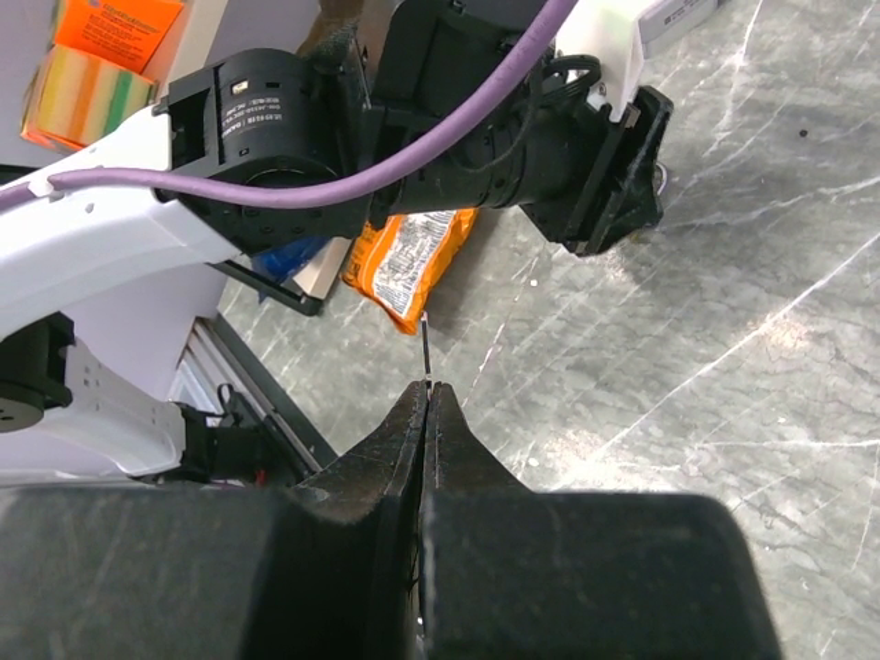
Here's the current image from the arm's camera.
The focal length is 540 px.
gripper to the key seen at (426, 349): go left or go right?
Left
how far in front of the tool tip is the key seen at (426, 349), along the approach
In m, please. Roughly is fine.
0.23 m
